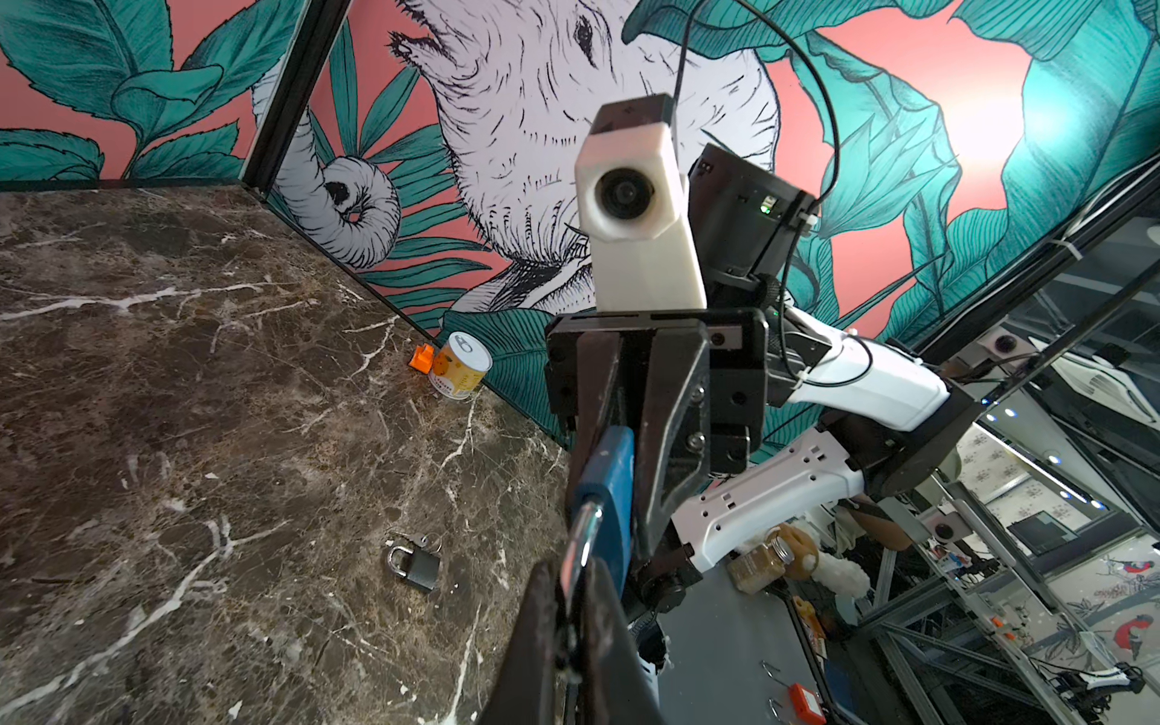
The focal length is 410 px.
- Tell me the distance between the camera and the can.
- 58.5 centimetres
- open gripper how much for the can?
- 7.2 centimetres
